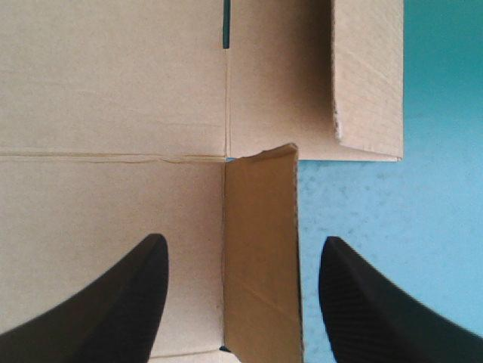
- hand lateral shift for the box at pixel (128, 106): 6 centimetres to the left
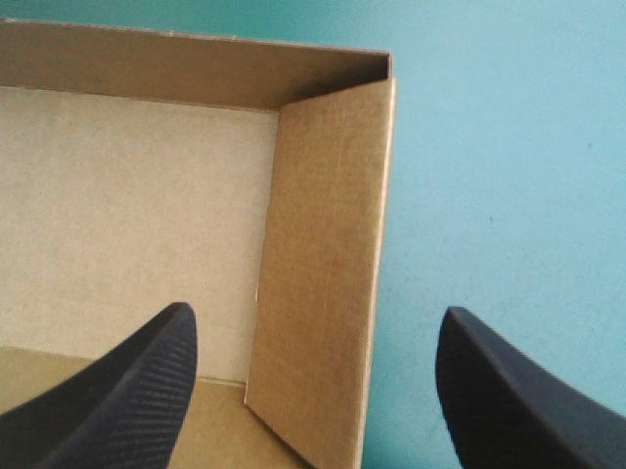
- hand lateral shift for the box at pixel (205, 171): 8 centimetres to the left
